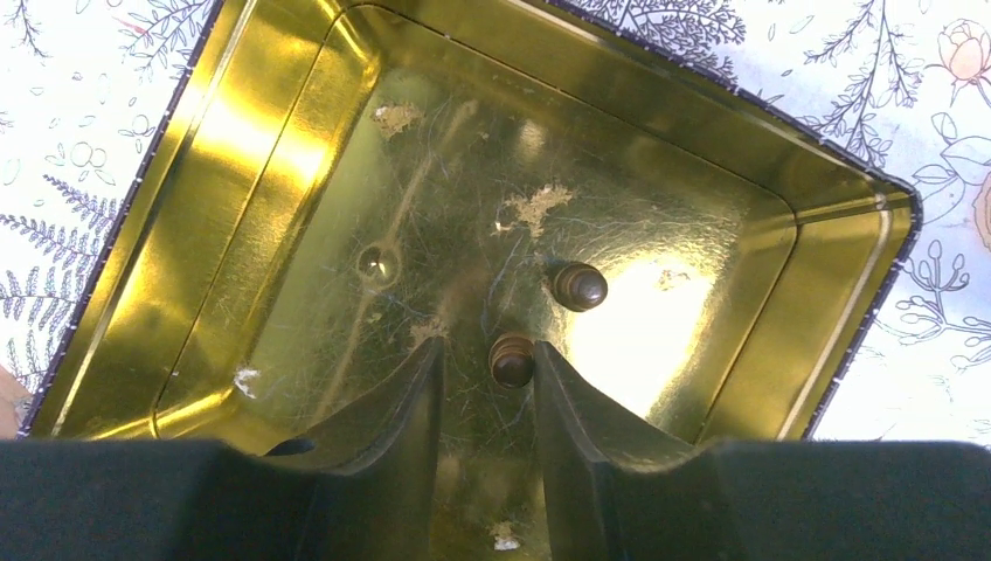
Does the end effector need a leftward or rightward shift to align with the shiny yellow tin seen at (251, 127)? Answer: The answer is left.
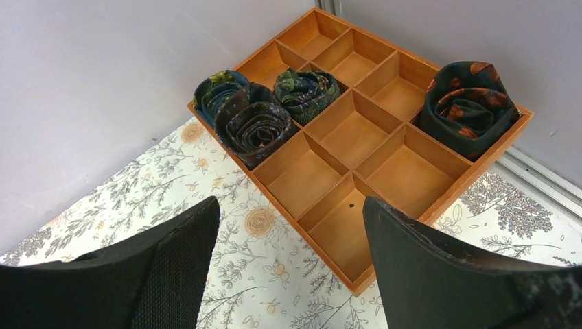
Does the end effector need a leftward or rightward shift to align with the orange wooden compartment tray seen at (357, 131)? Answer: The answer is right.
